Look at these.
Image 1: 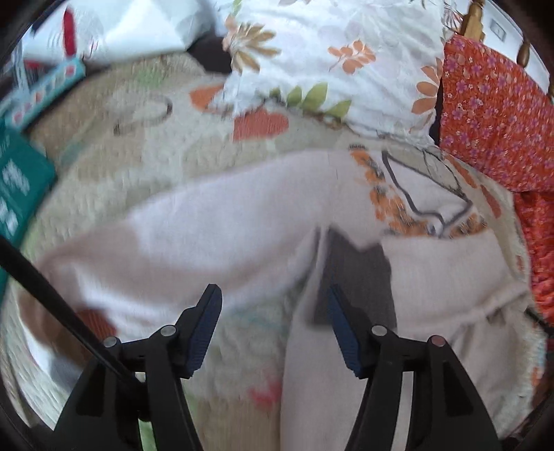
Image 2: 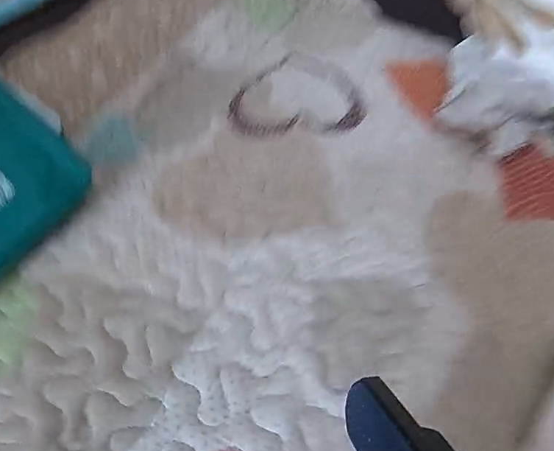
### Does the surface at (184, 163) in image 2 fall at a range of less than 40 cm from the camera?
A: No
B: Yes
B

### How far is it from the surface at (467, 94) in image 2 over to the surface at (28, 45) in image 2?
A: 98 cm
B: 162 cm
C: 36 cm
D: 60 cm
C

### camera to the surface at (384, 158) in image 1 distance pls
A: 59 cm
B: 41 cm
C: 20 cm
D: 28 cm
D

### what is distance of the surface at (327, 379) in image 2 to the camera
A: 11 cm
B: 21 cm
B

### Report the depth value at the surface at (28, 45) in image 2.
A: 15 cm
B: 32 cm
B

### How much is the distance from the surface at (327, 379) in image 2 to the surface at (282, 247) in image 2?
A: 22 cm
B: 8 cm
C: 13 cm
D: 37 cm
B

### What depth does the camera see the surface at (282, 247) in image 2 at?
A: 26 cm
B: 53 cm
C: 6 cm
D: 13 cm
A

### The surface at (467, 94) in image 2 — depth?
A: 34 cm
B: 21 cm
A

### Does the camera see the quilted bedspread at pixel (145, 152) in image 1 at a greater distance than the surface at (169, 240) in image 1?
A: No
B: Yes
B

